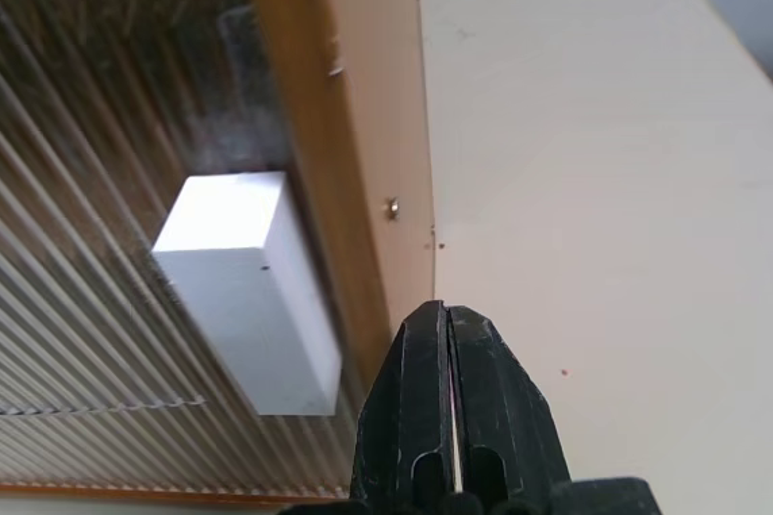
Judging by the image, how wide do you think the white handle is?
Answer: 0.8 inches
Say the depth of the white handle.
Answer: 3.1 inches
